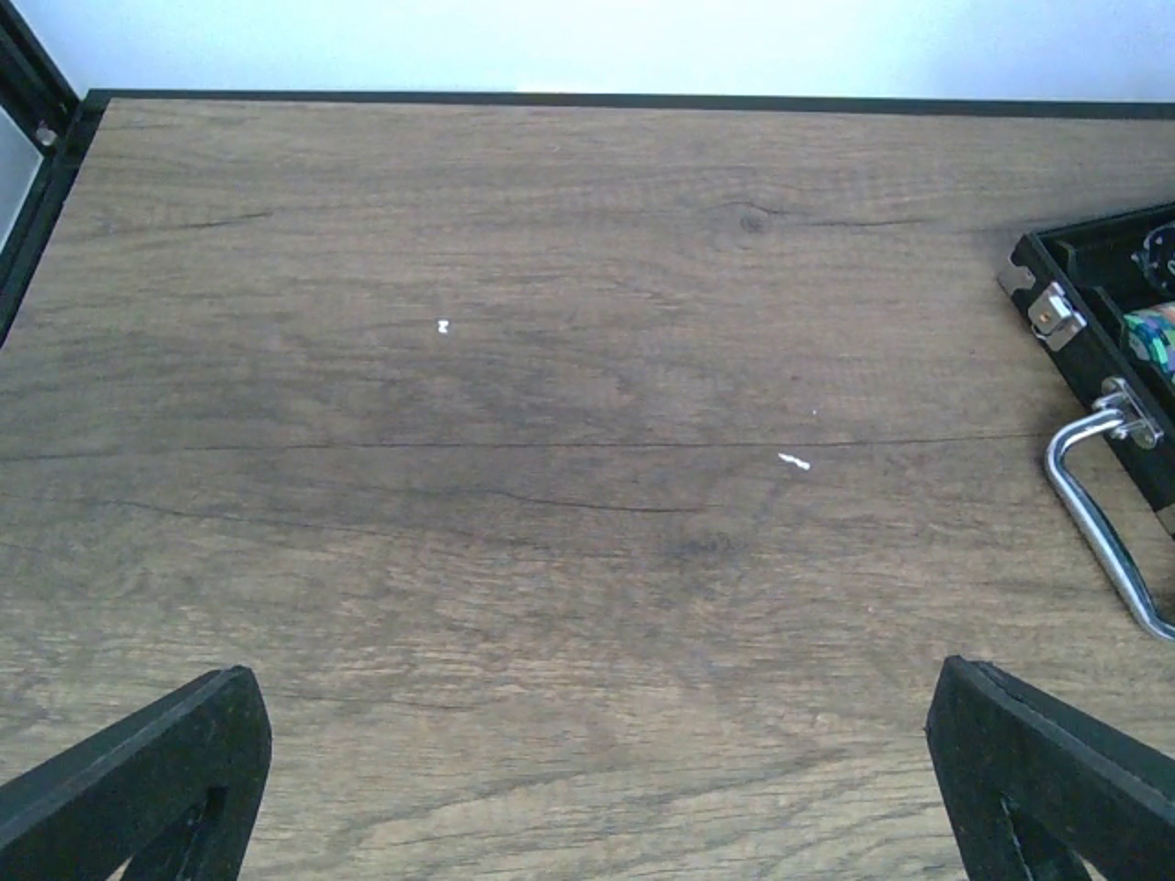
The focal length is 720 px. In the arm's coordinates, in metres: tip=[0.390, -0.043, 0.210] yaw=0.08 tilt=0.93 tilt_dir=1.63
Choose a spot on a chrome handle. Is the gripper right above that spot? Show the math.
Chrome handle: at (1115, 417)
Spot straight below the gripper: (586, 789)
Gap right in the image: about 0.236 m
Gap up in the image: about 0.147 m
Image right, in the arm's axes = (cos(yaw), sin(yaw)) = (cos(0.08), sin(0.08)) = (0.997, 0.080)
Image up, in the arm's axes = (-sin(yaw), cos(yaw)) = (-0.080, 0.997)
Move = gap right * image right + gap up * image up = 0.236 * (0.997, 0.080) + 0.147 * (-0.080, 0.997) = (0.224, 0.165) m
Target = tip + move = (0.390, -0.043) + (0.224, 0.165) = (0.614, 0.122) m
Length of the move = sqrt(0.224^2 + 0.165^2) = 0.278 m
Lined up (within 0.02 m)? 0.278 >= 0.02, so no
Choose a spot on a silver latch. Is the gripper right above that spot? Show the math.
Silver latch: at (1058, 322)
Spot straight below the gripper: (586, 789)
Gap right in the image: about 0.226 m
Gap up in the image: about 0.199 m
Image right, in the arm's axes = (cos(yaw), sin(yaw)) = (cos(0.08), sin(0.08)) = (0.997, 0.080)
Image up, in the arm's axes = (-sin(yaw), cos(yaw)) = (-0.080, 0.997)
Move = gap right * image right + gap up * image up = 0.226 * (0.997, 0.080) + 0.199 * (-0.080, 0.997) = (0.209, 0.216) m
Target = tip + move = (0.390, -0.043) + (0.209, 0.216) = (0.599, 0.173) m
Length of the move = sqrt(0.209^2 + 0.216^2) = 0.301 m
Lined up (within 0.02 m)? 0.301 >= 0.02, so no
